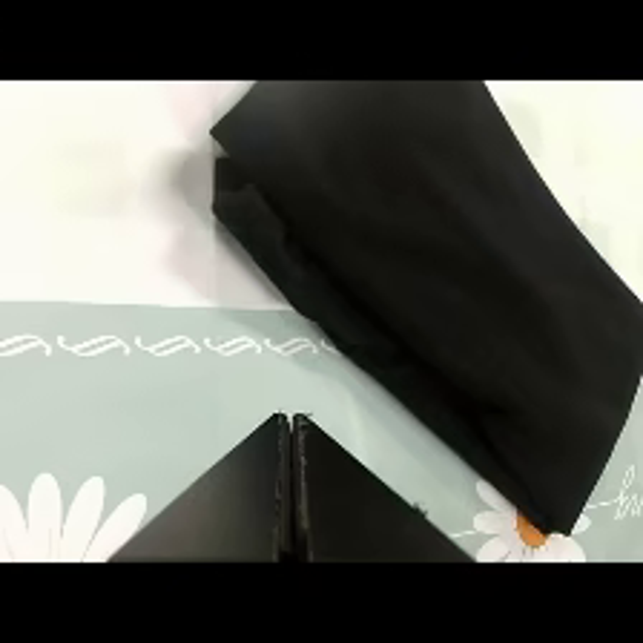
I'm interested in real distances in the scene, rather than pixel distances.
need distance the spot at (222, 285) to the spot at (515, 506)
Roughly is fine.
~243 millimeters
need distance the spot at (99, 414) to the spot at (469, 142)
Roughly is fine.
~253 millimeters
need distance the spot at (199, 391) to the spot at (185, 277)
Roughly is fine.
~56 millimeters
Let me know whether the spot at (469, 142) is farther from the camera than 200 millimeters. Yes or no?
yes
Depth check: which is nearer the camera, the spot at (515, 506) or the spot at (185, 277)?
the spot at (185, 277)
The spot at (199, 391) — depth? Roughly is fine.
~329 millimeters
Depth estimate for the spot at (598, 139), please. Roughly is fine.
~537 millimeters
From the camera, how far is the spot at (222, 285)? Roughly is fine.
~342 millimeters
